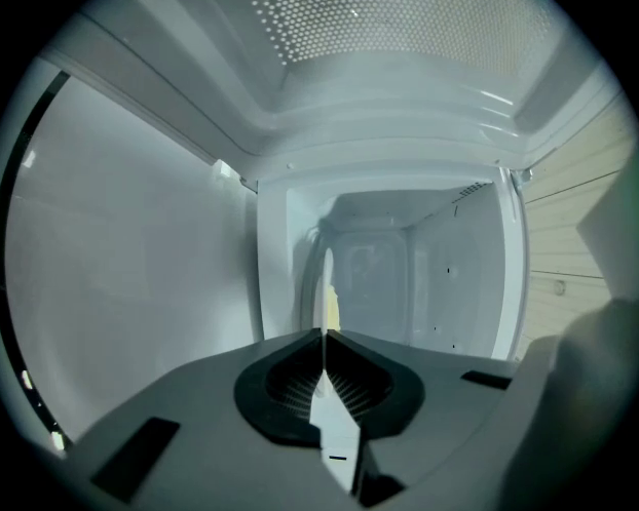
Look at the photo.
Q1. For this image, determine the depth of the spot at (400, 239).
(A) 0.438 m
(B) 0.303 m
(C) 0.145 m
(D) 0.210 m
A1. B

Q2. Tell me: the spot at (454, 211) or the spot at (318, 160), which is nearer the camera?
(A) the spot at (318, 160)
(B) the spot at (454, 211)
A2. A

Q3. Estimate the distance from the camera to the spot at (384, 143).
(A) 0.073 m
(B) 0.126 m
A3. A

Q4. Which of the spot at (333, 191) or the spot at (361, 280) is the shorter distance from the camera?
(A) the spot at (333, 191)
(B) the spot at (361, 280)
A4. A

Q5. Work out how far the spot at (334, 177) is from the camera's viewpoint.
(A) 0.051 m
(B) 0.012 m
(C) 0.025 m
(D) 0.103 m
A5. D

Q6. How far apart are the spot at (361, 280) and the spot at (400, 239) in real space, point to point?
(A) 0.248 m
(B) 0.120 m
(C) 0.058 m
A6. B

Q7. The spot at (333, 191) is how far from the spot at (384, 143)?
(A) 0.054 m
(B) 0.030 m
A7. A

